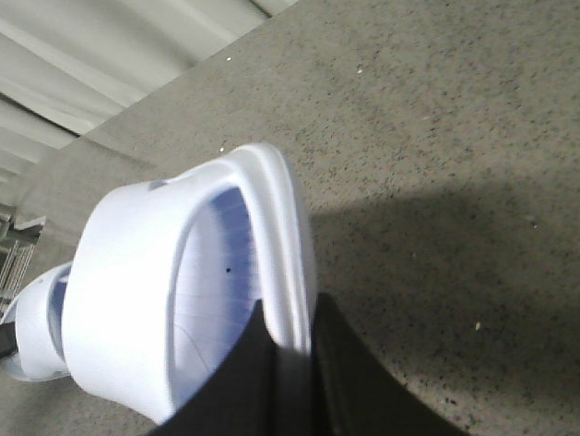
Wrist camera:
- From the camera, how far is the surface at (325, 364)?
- 3.2 inches
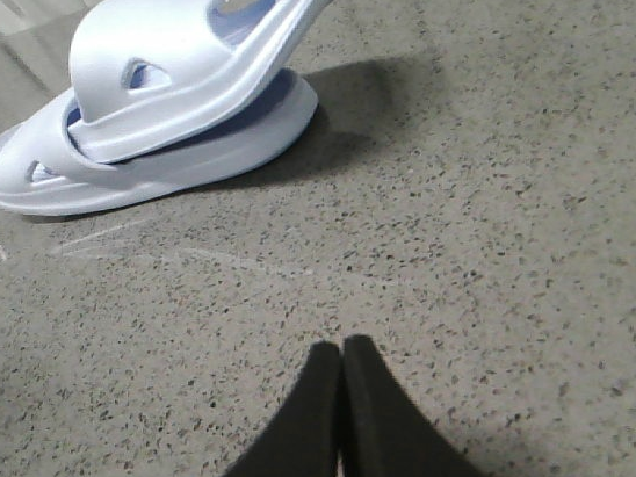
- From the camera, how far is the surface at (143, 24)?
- 10.0 inches
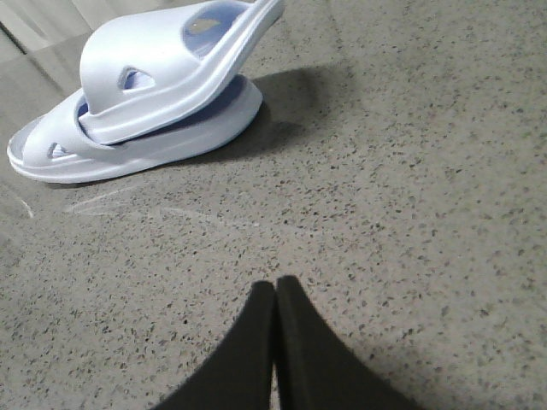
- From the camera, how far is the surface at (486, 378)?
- 5.5 inches
